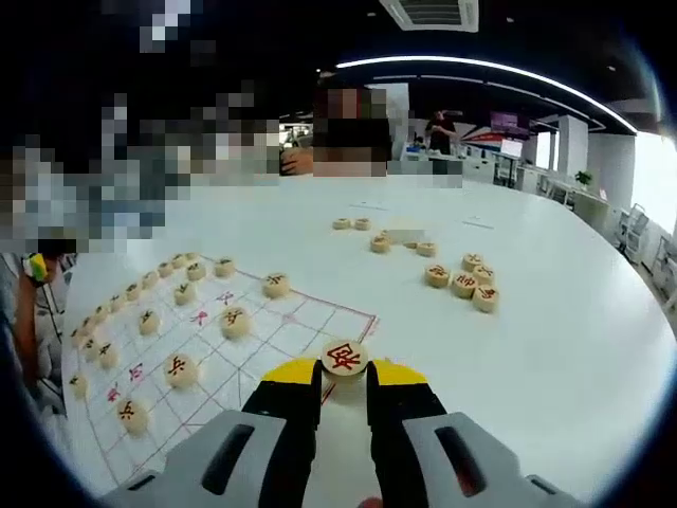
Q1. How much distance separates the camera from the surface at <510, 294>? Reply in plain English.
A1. Roughly 17.7 centimeters from the viewpoint.

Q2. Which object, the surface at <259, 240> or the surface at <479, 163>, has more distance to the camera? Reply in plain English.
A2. The farther one is the surface at <479, 163>.

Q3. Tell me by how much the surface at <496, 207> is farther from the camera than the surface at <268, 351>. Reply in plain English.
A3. Roughly 29.7 centimeters farther from the camera.

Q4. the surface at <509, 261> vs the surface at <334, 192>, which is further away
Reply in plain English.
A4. That's the surface at <334, 192>.

